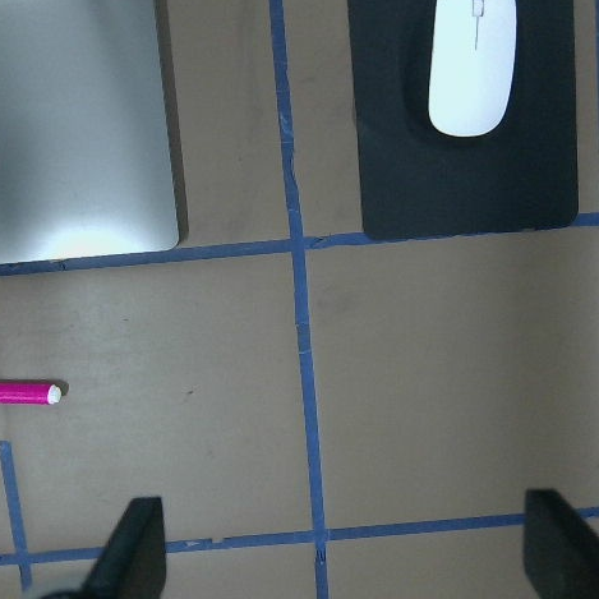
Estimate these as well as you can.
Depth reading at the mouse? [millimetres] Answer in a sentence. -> The mouse sits about 414 mm away.
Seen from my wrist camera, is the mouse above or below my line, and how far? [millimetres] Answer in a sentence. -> Nudge it 220 mm up.
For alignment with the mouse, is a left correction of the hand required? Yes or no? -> no
